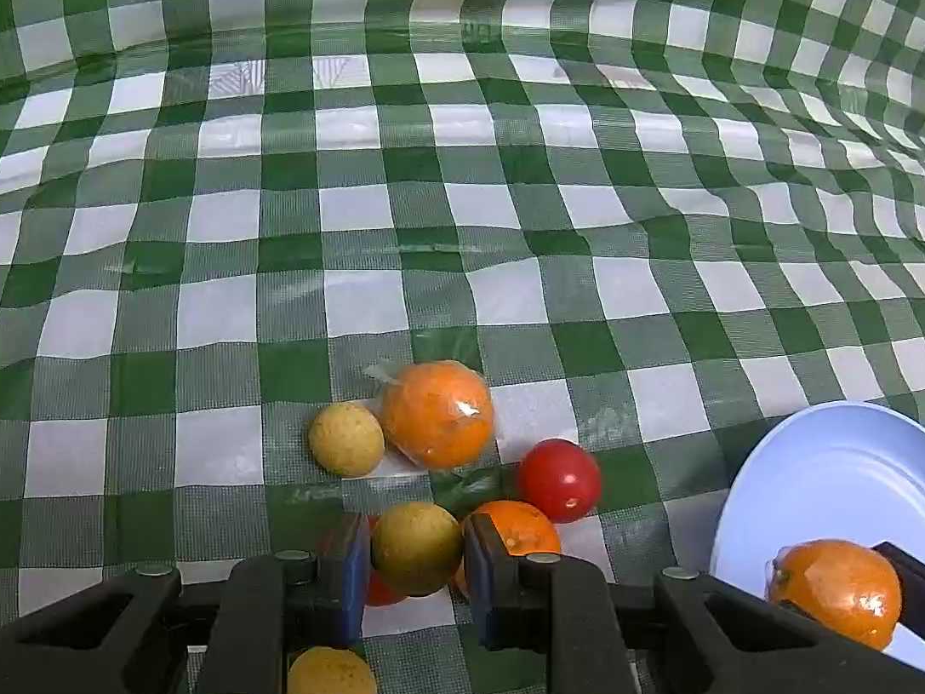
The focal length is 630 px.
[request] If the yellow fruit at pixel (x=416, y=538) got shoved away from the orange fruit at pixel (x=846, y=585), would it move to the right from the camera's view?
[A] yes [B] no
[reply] [B]
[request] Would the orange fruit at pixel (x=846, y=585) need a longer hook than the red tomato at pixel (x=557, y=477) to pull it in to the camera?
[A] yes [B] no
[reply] [B]
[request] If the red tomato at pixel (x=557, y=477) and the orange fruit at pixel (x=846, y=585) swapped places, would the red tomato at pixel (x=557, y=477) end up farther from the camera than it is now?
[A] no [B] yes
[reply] [A]
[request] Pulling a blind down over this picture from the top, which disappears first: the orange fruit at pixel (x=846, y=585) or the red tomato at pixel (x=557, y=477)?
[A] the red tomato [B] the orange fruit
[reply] [A]
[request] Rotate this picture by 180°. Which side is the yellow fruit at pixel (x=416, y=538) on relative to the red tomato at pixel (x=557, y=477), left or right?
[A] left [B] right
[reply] [B]
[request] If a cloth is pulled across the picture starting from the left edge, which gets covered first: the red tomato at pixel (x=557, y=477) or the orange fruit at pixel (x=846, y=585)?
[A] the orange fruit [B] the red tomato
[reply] [B]
